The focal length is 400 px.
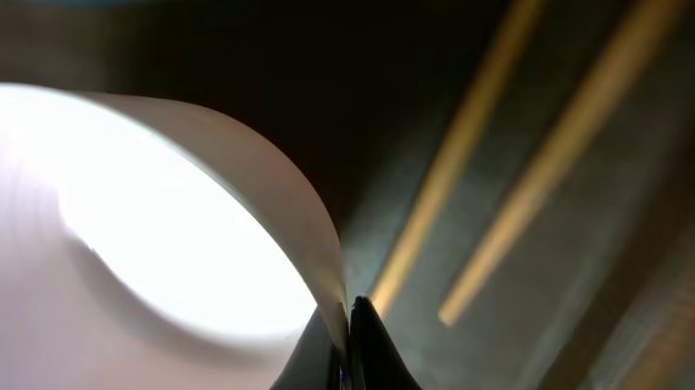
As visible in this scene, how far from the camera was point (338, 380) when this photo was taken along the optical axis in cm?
6.2

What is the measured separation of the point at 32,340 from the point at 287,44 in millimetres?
125

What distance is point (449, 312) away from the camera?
0.506ft

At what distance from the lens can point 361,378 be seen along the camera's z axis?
63mm

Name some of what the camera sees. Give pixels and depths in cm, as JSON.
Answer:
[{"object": "cream bowl", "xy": [133, 239], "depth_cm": 13.7}]

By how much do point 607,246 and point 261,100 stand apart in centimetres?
12.7

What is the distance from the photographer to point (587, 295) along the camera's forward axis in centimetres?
14.1

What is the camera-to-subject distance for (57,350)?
0.127 m

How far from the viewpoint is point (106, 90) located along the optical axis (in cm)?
14.4

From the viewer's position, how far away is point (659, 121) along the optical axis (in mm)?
118

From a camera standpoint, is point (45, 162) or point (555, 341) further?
point (555, 341)

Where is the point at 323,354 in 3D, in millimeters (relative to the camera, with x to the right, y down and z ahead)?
(-4, 27, 69)

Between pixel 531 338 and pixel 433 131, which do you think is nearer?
pixel 433 131

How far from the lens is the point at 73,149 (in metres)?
0.116

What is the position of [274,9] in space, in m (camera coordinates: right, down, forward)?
(-0.023, -0.059, 0.124)

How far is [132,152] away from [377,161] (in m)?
0.078

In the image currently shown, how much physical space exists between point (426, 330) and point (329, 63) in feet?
0.356
